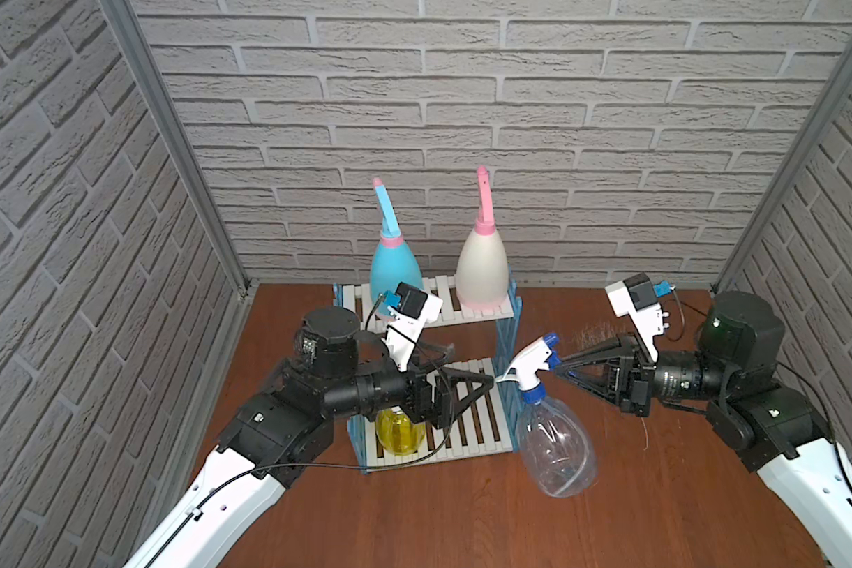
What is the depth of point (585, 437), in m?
0.626
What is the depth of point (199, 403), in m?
1.079
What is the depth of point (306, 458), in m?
0.480
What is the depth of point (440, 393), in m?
0.535
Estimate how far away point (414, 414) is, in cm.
55.4
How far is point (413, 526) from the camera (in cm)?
87.6
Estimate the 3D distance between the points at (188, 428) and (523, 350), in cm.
78.5
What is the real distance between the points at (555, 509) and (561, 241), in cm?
60.1
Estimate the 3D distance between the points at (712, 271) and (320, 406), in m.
1.087
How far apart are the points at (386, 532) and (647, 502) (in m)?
0.462
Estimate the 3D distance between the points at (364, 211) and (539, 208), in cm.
38.2
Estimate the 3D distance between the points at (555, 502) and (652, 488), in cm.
18.1
